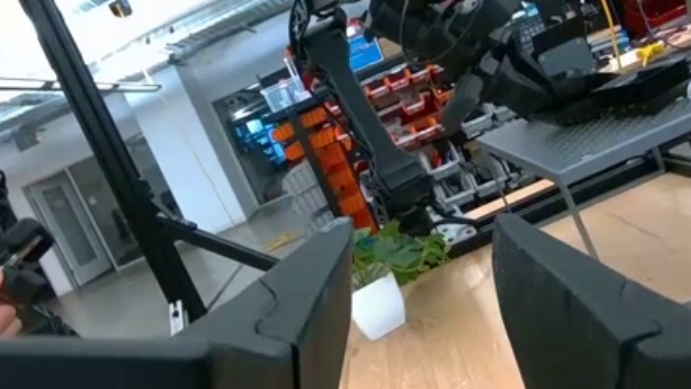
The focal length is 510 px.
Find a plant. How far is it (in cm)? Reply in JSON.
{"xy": [395, 253], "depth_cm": 60.6}
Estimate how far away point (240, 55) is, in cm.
499.5
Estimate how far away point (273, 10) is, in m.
4.957
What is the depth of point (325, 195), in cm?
265.1
